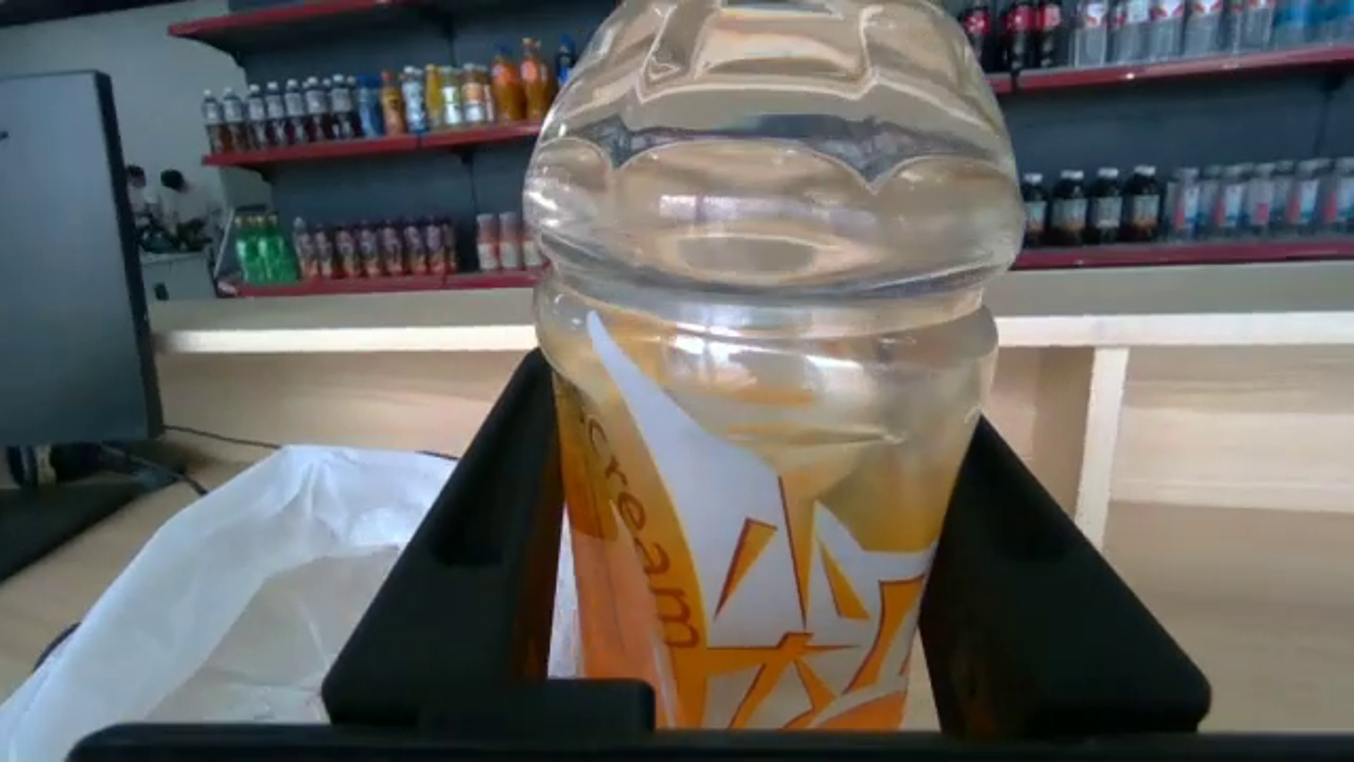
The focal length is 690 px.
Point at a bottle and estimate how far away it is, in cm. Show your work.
Location: (1107, 197)
Edge pixels: (1102, 241), (1109, 168)
Apparent span = √((1109 − 1102)² + (241 − 168)²) = 73 px
Actual span ≈ 16.4 cm
Depth = focal length × actual span ÷ apparent span = 690 × 16.4 ÷ 73 = 155.0 cm
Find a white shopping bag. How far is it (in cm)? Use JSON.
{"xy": [214, 631], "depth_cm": 41.6}
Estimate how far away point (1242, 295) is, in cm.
40.6
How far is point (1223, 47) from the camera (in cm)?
147.5
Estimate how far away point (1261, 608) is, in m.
0.401
